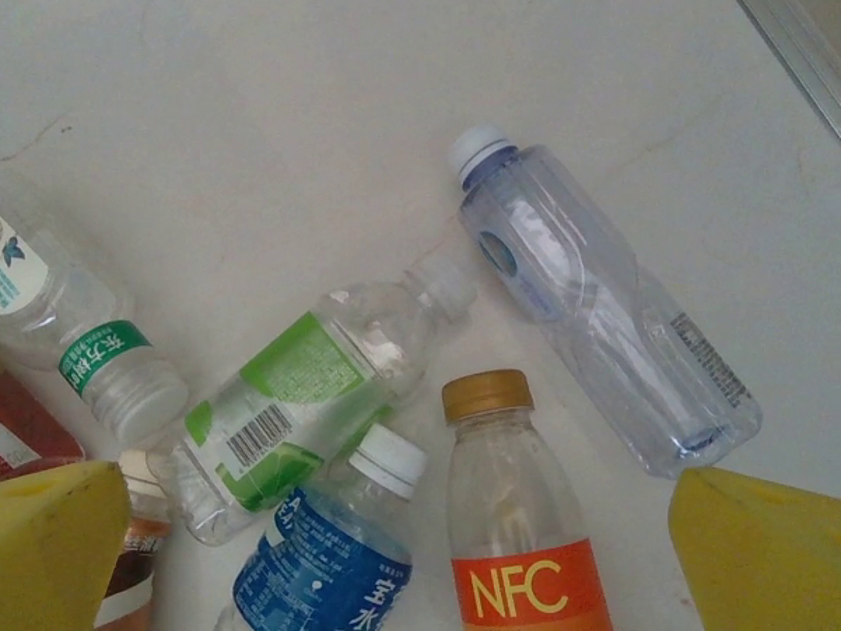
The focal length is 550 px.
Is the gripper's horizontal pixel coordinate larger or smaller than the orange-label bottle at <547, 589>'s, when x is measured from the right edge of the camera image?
Larger.
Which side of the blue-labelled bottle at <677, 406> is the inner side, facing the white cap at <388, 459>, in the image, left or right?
Left.
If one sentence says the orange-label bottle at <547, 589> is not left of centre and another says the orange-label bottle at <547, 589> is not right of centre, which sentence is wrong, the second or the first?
The second.
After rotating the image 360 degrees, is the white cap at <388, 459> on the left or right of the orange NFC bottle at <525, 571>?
Left.
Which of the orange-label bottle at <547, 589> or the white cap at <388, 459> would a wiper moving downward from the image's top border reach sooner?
The white cap.
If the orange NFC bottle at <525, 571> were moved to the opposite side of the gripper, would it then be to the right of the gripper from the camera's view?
No.
